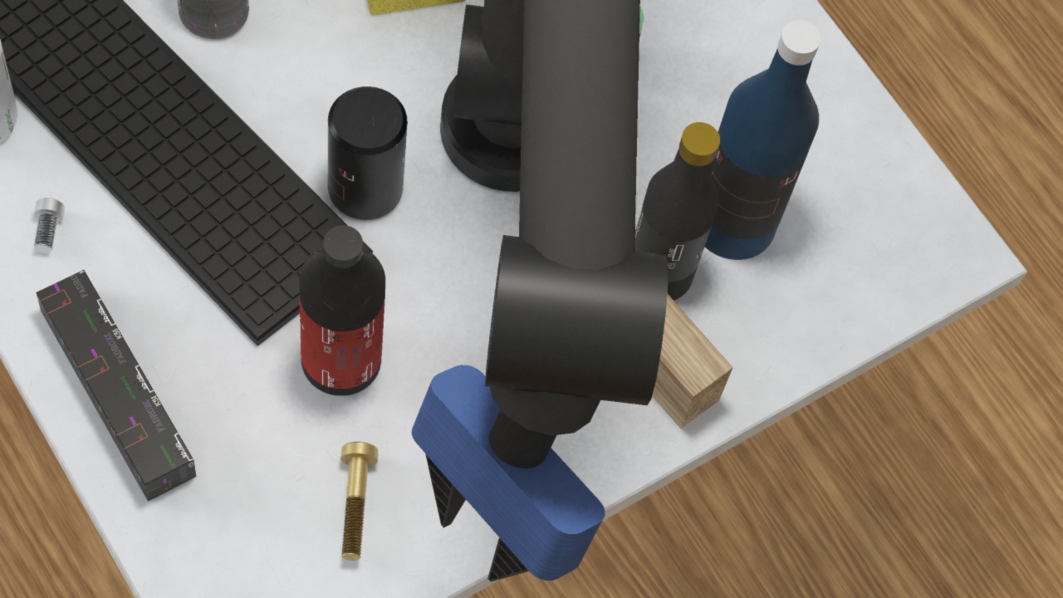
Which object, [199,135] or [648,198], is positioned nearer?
[648,198]

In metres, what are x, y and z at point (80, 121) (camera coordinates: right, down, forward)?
(-0.393, -0.155, 1.872)

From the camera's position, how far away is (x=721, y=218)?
72.19 inches

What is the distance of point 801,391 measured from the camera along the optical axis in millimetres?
1837

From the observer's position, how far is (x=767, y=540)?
2596mm

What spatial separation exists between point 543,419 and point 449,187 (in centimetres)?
55.1

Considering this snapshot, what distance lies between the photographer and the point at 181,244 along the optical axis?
5.997 feet

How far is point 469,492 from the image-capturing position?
1468mm

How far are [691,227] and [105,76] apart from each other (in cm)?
54.8

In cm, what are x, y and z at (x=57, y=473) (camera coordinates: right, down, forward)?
(-56.4, 20.8, 255.6)

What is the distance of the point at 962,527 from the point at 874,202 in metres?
0.821

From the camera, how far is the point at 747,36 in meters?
1.991

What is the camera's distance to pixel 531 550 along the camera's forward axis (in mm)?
1438

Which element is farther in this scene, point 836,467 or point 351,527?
point 836,467

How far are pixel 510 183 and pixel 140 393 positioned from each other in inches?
14.71

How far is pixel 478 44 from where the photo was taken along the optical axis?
178.0 cm

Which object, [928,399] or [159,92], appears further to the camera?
[928,399]
